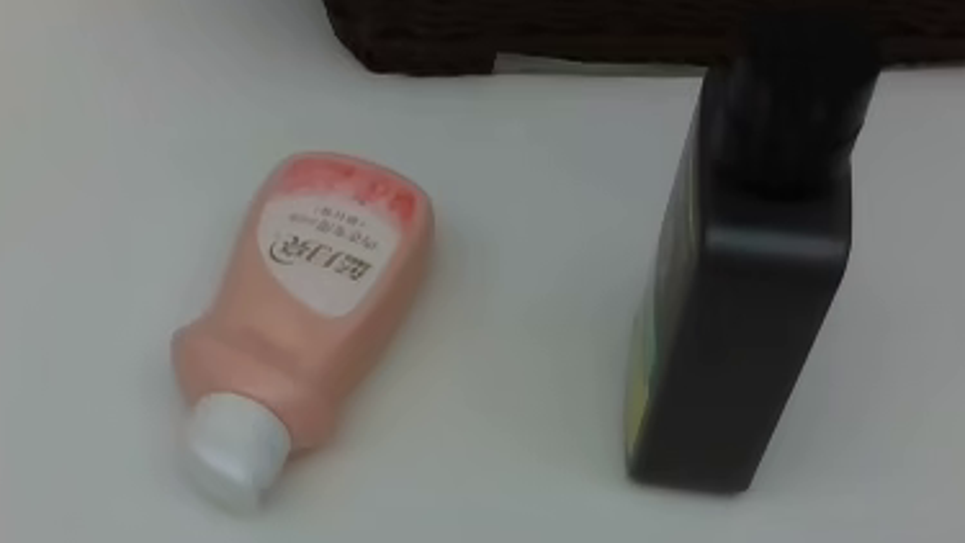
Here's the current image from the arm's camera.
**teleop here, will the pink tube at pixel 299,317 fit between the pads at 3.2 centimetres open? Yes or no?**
No.

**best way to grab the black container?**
Grip across its narrow sides, keep it level

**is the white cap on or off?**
On

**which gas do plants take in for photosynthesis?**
Carbon dioxide

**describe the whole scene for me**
Two containers sit apart on a pale, plain surface: a pink one with a white cap on the left and a taller black one on the right. The edge of something dark brown and textured shows along the top. The picture is dim and a bit blurry.

